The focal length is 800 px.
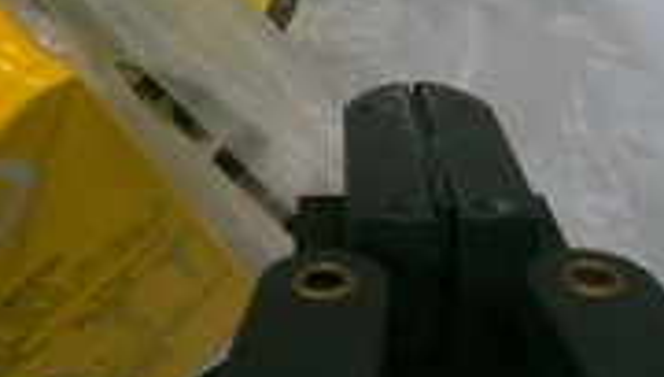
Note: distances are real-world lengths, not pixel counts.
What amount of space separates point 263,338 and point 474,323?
2.4 cm

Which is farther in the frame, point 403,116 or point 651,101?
point 651,101

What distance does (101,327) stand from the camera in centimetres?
13.1

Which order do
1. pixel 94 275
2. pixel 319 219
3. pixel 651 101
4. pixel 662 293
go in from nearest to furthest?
pixel 662 293 < pixel 319 219 < pixel 94 275 < pixel 651 101

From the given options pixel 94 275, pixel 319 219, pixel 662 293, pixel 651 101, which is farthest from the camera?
pixel 651 101

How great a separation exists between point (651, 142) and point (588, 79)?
2.2cm

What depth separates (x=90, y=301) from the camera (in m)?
0.125

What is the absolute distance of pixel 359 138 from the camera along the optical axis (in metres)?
0.095

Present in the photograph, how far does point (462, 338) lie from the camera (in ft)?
0.266

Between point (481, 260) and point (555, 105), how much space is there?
0.126m

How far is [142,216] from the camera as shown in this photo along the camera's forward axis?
0.121 meters

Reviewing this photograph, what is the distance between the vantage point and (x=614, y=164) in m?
0.188

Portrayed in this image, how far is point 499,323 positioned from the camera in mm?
81

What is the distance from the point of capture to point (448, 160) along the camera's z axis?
3.50 inches

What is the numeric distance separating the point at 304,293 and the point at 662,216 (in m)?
0.135

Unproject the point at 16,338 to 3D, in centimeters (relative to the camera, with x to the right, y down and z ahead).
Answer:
(-4.5, 2.1, 11.8)

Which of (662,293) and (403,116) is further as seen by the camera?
(403,116)

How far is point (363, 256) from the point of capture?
8.0cm

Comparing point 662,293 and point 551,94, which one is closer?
point 662,293

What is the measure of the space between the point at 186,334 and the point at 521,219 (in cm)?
9.5

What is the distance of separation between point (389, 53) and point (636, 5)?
71 mm

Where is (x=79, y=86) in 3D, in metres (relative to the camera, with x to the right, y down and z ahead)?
(-0.029, -0.012, 0.094)

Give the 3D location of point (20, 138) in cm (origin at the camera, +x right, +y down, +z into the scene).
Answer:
(-3.6, -0.6, 9.3)
